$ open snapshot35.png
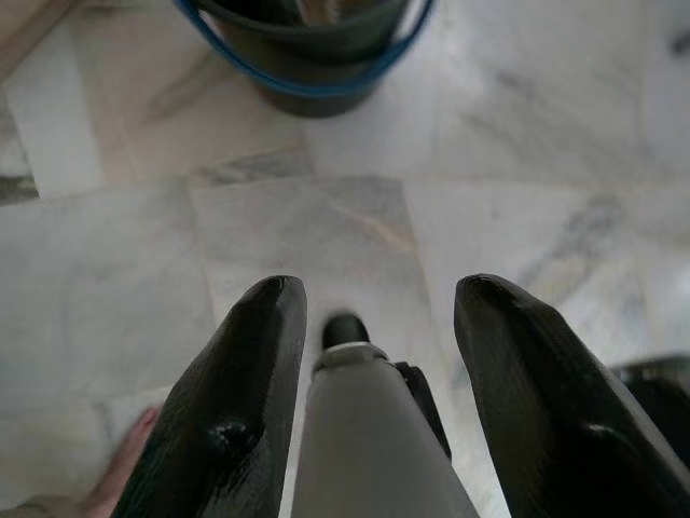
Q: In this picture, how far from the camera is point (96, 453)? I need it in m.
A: It's about 0.659 m away.
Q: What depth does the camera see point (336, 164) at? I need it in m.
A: The camera is 0.675 m from point (336, 164).
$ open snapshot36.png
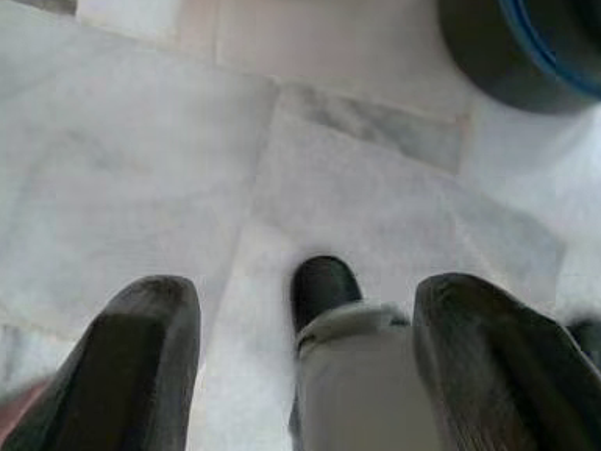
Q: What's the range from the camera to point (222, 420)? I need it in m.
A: Maybe 0.622 m.
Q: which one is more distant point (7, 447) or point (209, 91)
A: The more distant is point (209, 91).
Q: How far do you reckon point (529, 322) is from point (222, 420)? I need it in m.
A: Close to 0.585 m.
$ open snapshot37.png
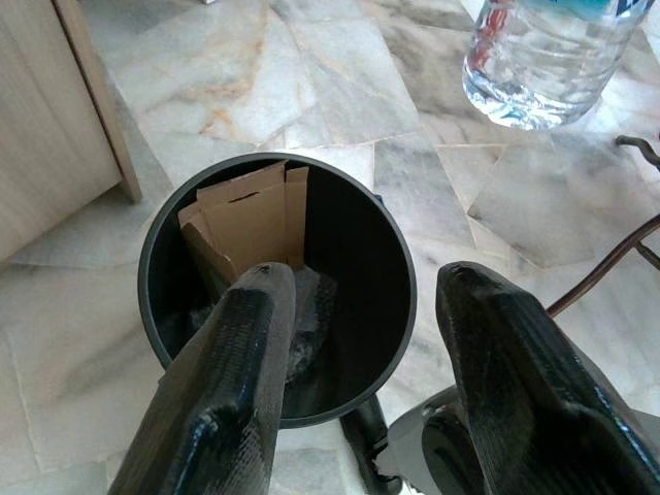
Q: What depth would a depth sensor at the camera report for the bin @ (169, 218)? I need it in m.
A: Depth: 0.421 m.
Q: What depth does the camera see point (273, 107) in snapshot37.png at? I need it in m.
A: Roughly 0.840 m.
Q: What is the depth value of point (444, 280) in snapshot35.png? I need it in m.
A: Around 0.666 m.
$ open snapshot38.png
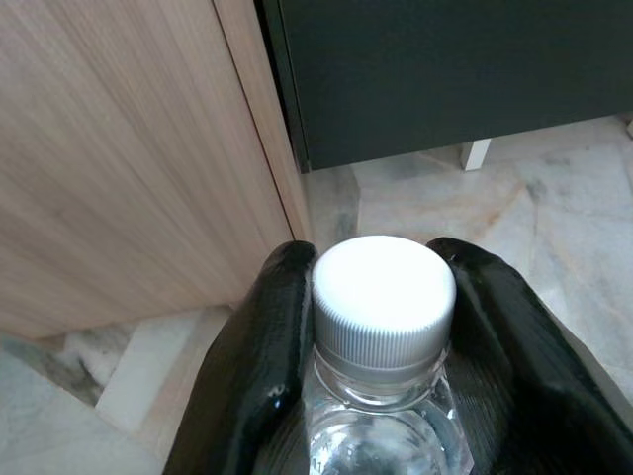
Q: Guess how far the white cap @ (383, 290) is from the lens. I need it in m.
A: 0.074 m.
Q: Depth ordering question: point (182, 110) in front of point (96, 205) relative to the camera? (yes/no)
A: Yes
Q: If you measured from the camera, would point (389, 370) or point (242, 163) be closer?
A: Point (389, 370), it seems.
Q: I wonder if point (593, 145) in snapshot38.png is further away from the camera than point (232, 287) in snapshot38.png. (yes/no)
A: Yes
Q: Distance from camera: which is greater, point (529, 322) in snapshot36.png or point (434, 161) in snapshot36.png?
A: The more distant is point (434, 161) in snapshot36.png.
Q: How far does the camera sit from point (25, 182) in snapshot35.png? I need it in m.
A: It's about 0.676 m away.
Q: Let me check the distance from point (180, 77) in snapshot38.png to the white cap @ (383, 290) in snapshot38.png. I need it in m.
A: 0.273 m
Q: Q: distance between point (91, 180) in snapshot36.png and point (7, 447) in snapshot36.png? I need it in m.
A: I get 0.617 m.
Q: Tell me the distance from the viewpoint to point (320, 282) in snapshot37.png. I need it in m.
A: Roughly 0.656 m from the viewpoint.
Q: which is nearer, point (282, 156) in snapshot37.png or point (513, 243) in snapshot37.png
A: Point (282, 156) in snapshot37.png is the nearer one.
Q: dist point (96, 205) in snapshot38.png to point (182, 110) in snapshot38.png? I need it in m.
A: Estimated: 0.163 m.
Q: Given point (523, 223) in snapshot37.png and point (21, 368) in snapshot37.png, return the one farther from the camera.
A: Point (523, 223) in snapshot37.png is farther.
